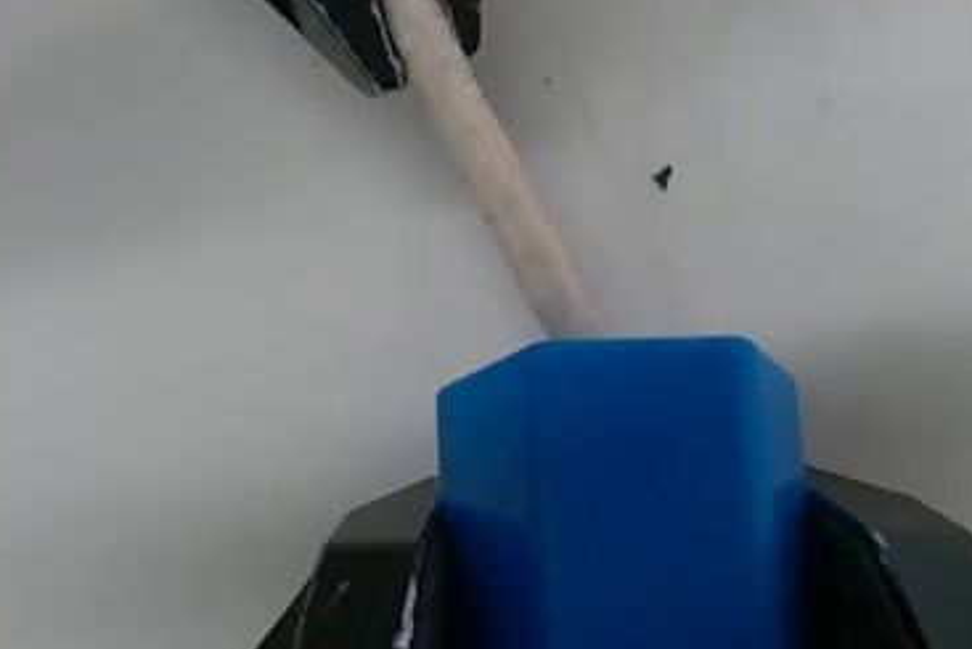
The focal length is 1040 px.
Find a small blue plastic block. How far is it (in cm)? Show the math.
Pixel: (621, 475)
Endpoints: (455, 544), (802, 533)
Size in the image = sqrt((802 - 455)**2 + (544 - 533)**2) = 347 px
Real size ~ 2.8 cm
Distance = focal length * real size / size in the image = 1040 * 2.8 / 347 = 8.4 cm
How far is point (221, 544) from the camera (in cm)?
9.4
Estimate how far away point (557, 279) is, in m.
0.09
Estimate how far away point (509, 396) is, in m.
0.08
